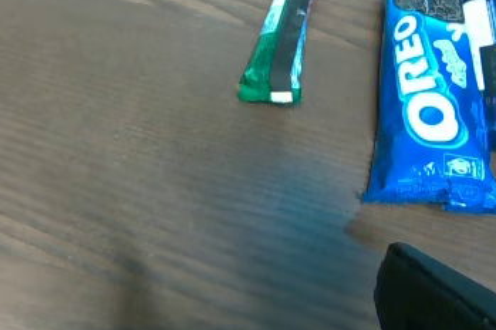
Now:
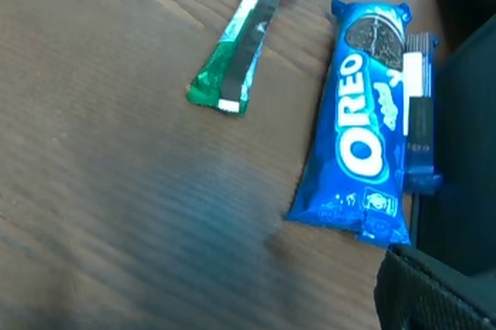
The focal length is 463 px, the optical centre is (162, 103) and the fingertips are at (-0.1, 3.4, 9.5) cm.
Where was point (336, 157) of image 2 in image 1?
[406, 128]
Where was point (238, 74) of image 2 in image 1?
[284, 63]
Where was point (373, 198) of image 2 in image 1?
[454, 164]
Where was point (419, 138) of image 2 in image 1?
out of view
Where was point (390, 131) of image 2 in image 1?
[461, 89]
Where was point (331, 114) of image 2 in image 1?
[393, 84]
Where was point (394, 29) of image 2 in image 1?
out of view
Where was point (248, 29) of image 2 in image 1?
[287, 15]
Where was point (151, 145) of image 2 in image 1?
[210, 151]
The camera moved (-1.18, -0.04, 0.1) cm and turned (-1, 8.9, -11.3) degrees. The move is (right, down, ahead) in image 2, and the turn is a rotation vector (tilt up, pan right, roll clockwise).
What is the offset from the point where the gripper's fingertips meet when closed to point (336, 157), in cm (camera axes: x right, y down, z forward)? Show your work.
Match in image 1: (406, 128)
Lens distortion: small
With the camera's turn undone = (406, 128) rotated by (1, -8.9, 11.3) degrees = (313, 156)
Parallax in x = 313 - 336 = -23 px
Pixels from centre = 313 - 162 = 151 px
Depth = (focal length · move right - pixels from centre · move ahead) / parallax = (463 · (-1.18) - 151 · 0.1) / (-23) = (-546.34 - 15.1) / (-23) = -561.44 / (-23) = 24.4 cm
Right of the camera = (x - centre x) · depth / focal length = (336 - 162) · 24.4 / 463 = 9.2 cm
Down from the camera = (y - centre y) · depth / focal length = (157 - 103) · 24.4 / 463 = 2.8 cm
From the fingertips = (right, down, depth) - fingertips = (9.2, 2.8, 24.4) - (-0.1, 3.4, 9.5) = (9.3, -0.6, 14.9) cm
Between the fingers? no
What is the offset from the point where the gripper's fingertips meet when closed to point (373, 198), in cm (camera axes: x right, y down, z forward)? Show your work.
Match in image 1: (454, 164)
Lens distortion: small
With the camera's turn undone = (454, 164) rotated by (1, -8.9, 11.3) degrees = (347, 196)
Parallax in x = 347 - 373 = -26 px
Pixels from centre = 347 - 162 = 185 px
Depth = (focal length · move right - pixels from centre · move ahead) / parallax = (463 · (-1.18) - 185 · 0.1) / (-26) = (-546.34 - 18.5) / (-26) = -564.84 / (-26) = 21.7 cm
Right of the camera = (x - centre x) · depth / focal length = (373 - 162) · 21.7 / 463 = 9.9 cm
Down from the camera = (y - centre y) · depth / focal length = (198 - 103) · 21.7 / 463 = 4.5 cm
From the fingertips = (right, down, depth) - fingertips = (9.9, 4.5, 21.7) - (-0.1, 3.4, 9.5) = (10.0, 1.1, 12.2) cm
Between the fingers? no
